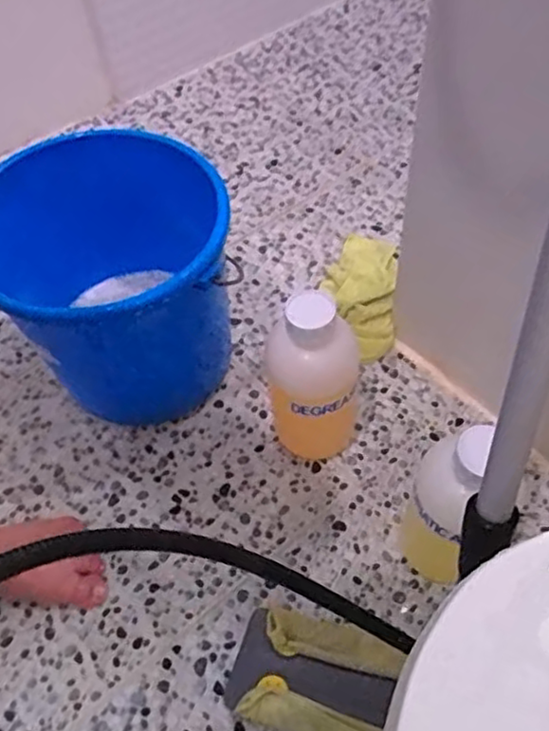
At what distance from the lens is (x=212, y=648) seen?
676mm

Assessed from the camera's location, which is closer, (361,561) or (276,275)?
(361,561)

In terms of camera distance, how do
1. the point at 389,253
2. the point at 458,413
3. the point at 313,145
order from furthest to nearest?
the point at 313,145, the point at 389,253, the point at 458,413

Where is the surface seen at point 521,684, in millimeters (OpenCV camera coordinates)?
(96, 124, 257)

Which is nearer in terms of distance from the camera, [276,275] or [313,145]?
[276,275]

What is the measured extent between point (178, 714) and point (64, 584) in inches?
7.13

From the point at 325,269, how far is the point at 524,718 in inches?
28.98

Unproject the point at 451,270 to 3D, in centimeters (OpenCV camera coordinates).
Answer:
(20.2, -10.8, 76.3)

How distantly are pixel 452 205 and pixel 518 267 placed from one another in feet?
0.311

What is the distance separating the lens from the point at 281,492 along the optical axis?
761mm

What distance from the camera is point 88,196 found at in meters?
0.841

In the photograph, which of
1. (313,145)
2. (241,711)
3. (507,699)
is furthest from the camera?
(313,145)

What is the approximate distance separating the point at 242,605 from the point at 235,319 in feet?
1.242

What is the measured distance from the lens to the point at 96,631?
697mm

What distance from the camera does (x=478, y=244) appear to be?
70.0 cm

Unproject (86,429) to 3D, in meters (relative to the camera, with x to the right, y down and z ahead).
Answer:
(-0.225, 0.076, 0.831)

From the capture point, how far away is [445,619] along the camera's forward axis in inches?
10.77

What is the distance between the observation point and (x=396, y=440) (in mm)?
785

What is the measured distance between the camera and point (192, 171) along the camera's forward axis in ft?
2.394

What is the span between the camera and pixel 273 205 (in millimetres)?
1037

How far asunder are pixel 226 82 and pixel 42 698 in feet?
3.294

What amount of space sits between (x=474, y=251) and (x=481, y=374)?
186 mm

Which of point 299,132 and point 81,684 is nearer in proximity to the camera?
point 81,684
